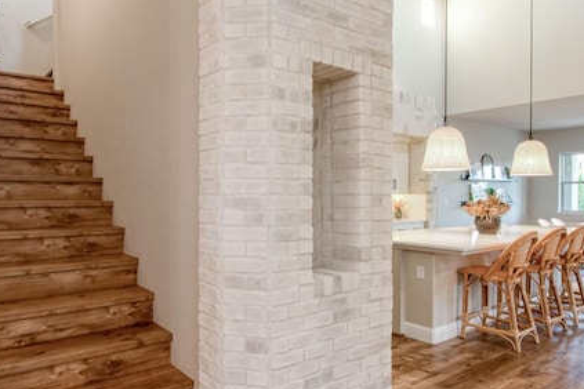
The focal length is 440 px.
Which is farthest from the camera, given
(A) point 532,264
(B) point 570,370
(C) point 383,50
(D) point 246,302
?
(A) point 532,264

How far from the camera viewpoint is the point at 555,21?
21.7 ft

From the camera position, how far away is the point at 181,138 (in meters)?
2.44

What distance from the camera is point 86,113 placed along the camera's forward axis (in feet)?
13.5

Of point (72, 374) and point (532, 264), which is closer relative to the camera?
point (72, 374)

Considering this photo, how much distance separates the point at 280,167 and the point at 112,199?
1.99 metres

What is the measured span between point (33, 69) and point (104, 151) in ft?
11.8

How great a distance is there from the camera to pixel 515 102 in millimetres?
7166

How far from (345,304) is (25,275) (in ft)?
6.07

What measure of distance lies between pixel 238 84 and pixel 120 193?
173cm

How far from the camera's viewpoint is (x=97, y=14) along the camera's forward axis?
3.93 metres

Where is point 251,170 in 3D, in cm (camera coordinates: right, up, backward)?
(-18, 11, -204)

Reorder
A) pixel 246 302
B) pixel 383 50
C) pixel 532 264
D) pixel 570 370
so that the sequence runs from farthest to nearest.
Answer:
pixel 532 264 > pixel 570 370 > pixel 383 50 > pixel 246 302

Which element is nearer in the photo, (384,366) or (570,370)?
(384,366)

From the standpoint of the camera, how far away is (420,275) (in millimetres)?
3926

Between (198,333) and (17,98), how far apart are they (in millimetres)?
3477

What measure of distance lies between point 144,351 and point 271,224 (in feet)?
3.72

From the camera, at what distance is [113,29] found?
3514mm

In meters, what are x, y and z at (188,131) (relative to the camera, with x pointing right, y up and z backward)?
(-0.54, 0.33, -2.36)

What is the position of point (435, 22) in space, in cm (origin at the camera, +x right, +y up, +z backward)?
(265, 317, -798)

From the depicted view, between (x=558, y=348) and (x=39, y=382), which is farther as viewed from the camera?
(x=558, y=348)

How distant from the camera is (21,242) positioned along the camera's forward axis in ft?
9.60

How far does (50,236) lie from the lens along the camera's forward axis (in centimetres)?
299
